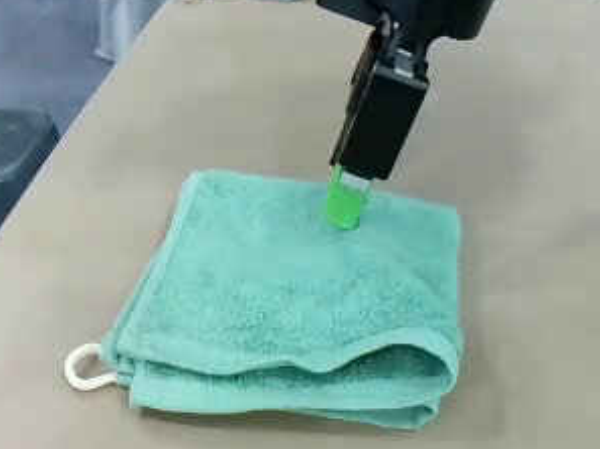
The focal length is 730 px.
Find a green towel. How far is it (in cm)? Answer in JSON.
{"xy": [263, 306], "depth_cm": 40.7}
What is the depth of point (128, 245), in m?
0.435
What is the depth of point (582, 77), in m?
0.672
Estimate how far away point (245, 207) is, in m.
0.465
